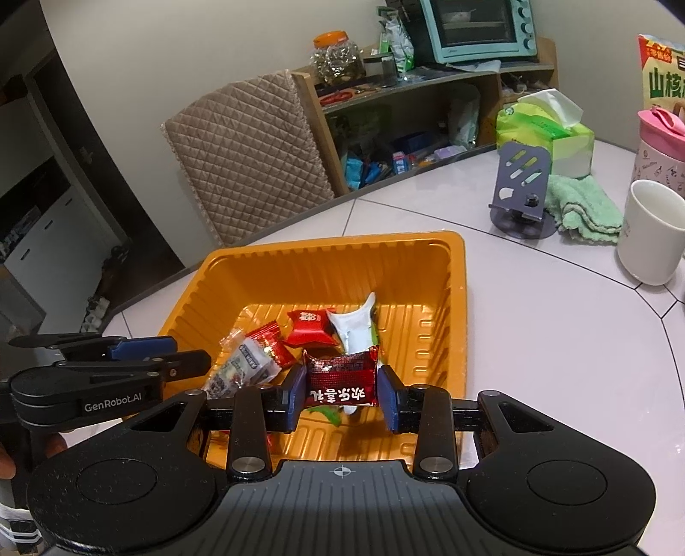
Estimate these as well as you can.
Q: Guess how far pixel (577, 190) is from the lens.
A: Approximately 290 millimeters.
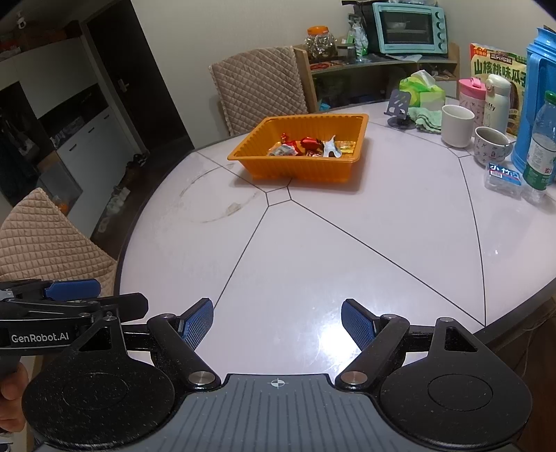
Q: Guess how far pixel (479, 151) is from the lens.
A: Approximately 411 millimeters.
